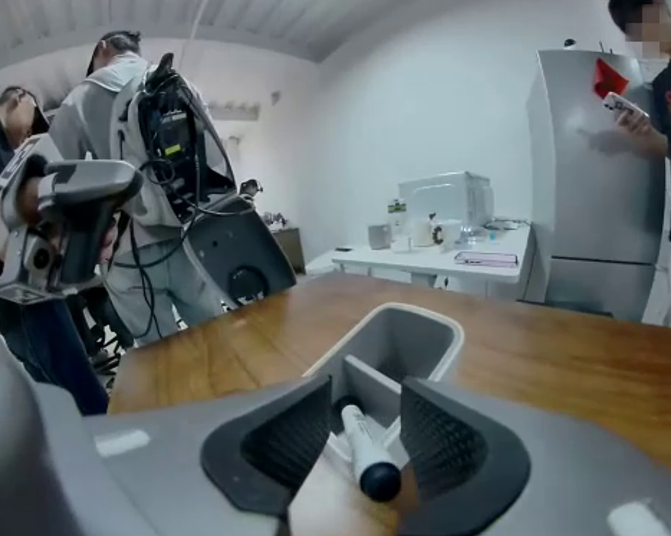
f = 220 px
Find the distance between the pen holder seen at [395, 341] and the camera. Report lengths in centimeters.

It's about 20.8 cm away.

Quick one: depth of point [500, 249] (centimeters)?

Somewhere near 52.8 cm.

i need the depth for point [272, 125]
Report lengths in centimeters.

312.4 cm or so.

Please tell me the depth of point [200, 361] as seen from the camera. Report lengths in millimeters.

Approximately 320 mm.

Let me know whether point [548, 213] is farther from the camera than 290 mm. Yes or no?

Yes.

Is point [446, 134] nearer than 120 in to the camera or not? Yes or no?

Yes.

